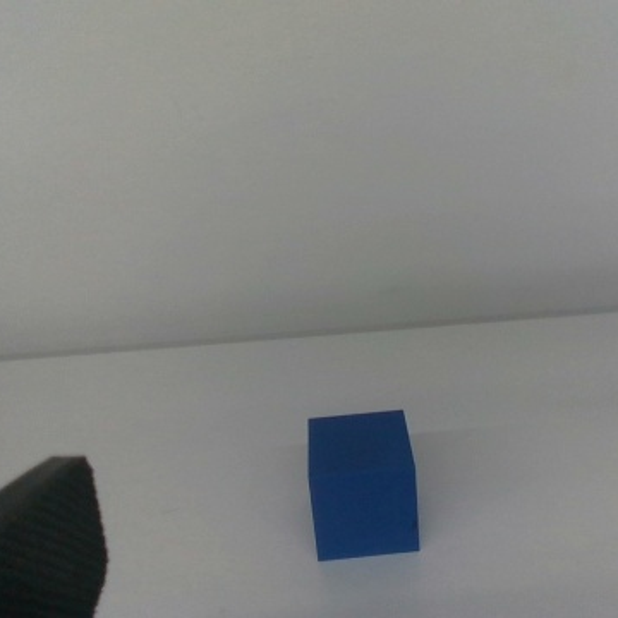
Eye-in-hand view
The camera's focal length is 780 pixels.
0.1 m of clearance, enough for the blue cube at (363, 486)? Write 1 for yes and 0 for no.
1

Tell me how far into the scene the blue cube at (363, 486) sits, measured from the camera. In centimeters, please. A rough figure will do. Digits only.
35

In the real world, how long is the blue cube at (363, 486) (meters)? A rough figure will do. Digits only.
0.07

